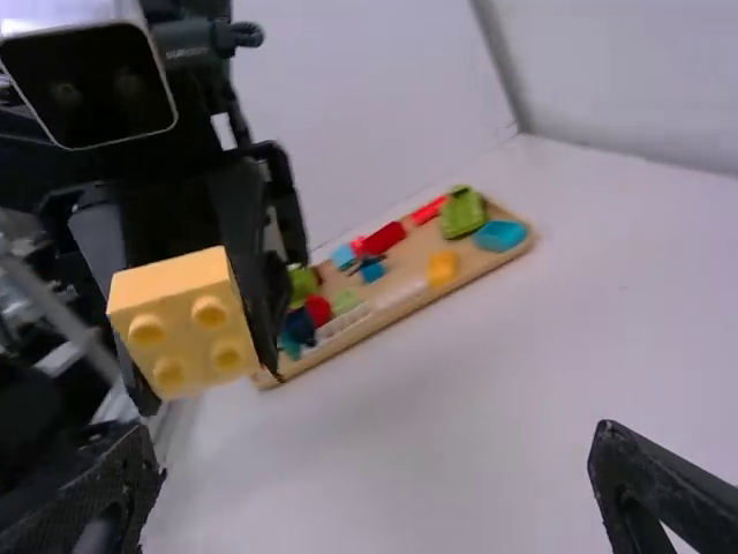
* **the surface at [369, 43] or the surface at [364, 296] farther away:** The surface at [369, 43].
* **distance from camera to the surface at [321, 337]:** 52.6 cm.
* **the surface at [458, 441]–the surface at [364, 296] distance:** 29.1 cm.
